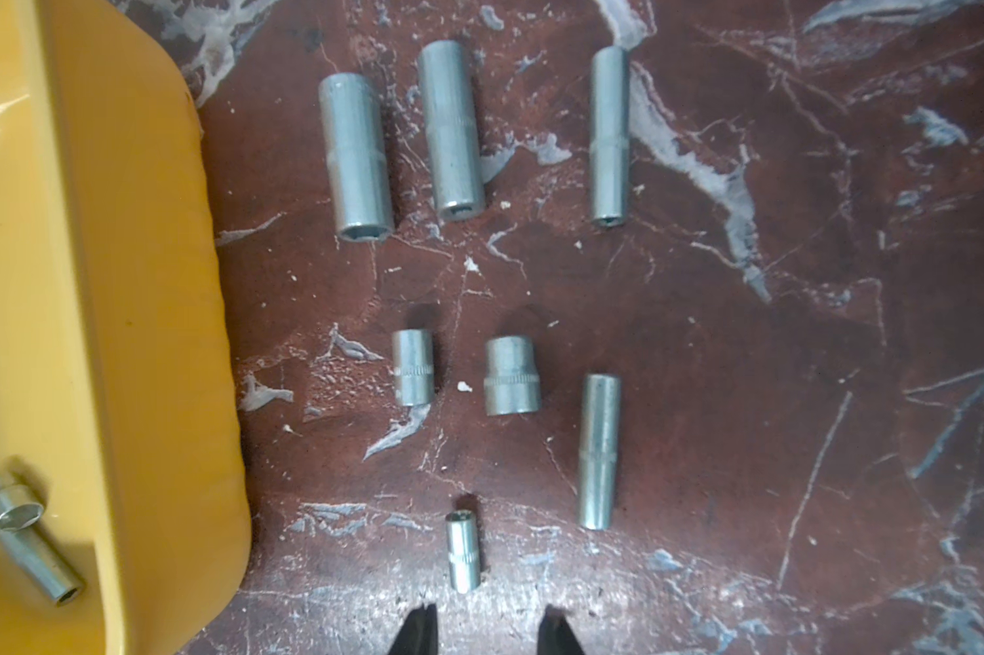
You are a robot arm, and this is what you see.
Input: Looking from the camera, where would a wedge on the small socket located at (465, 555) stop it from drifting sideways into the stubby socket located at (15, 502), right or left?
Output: left
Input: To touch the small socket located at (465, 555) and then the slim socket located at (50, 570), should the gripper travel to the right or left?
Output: left
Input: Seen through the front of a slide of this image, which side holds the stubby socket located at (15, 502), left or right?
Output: left
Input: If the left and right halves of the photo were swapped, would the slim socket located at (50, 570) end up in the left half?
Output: no
